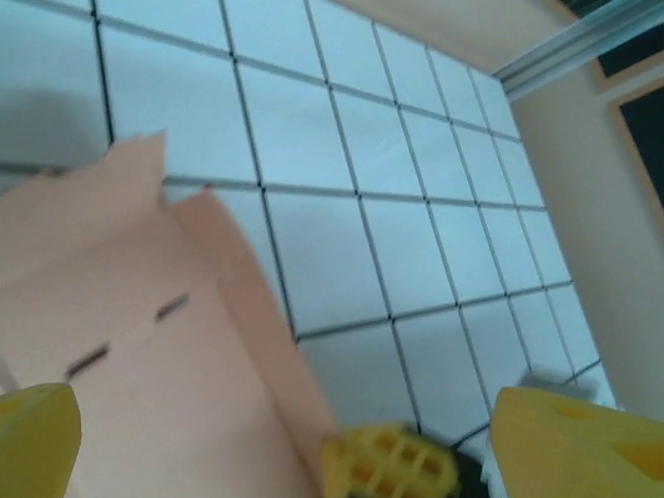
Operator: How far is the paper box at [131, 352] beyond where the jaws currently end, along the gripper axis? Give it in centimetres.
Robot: The paper box at [131, 352]: 11.5 centimetres.
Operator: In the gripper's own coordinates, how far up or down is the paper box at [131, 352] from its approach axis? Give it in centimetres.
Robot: It's 8.4 centimetres down in the gripper's frame.
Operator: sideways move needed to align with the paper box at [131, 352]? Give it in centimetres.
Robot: Around 7.2 centimetres left.
